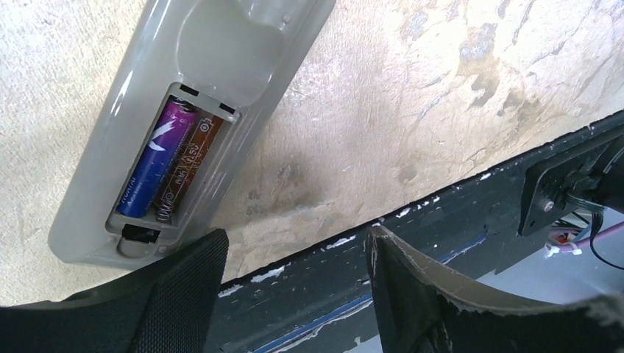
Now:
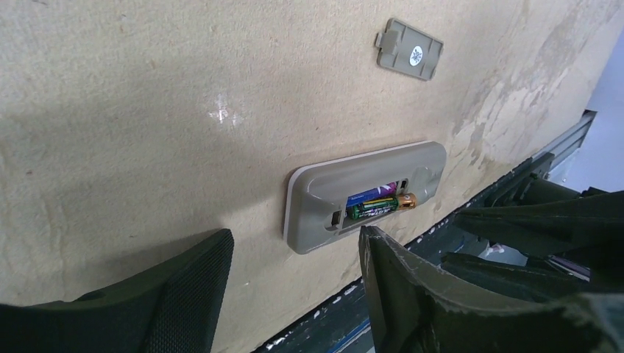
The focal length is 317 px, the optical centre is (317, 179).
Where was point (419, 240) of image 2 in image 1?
[375, 226]
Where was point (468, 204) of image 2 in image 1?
[485, 176]
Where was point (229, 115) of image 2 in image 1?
out of view
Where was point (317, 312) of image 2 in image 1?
hidden
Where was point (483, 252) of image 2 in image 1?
[539, 253]
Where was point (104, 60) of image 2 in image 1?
out of view
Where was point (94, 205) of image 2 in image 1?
out of view
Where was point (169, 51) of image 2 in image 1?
out of view
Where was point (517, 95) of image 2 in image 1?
out of view
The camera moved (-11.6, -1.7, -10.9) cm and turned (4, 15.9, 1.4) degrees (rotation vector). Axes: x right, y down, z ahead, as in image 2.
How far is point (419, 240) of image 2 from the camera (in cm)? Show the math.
In image 1: (375, 226)
Lens distortion: small
Corrected for the turn = (375, 226) rotated by (-4, -15.9, -1.4) degrees = (288, 248)
Disparity in x = 288 − 419 = -131 px
Pixels from centre = 288 − 317 = -29 px
Depth = (focal length × move right − pixels from centre × move ahead) / disparity = (317 × (-11.6) − (-29) × (-10.9)) / (-131) = (-3677.2 − 316.1) / (-131) = -3993.3 / (-131) = 30.5 cm
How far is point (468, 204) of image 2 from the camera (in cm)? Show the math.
In image 1: (485, 176)
Lens distortion: small
Corrected for the turn = (485, 176) rotated by (-4, -15.9, -1.4) degrees = (385, 195)
Disparity in x = 385 − 468 = -83 px
Pixels from centre = 385 − 317 = 68 px
Depth = (focal length × move right − pixels from centre × move ahead) / disparity = (317 × (-11.6) − 68 × (-10.9)) / (-83) = (-3677.2 − (-741.2)) / (-83) = -2936 / (-83) = 35.4 cm
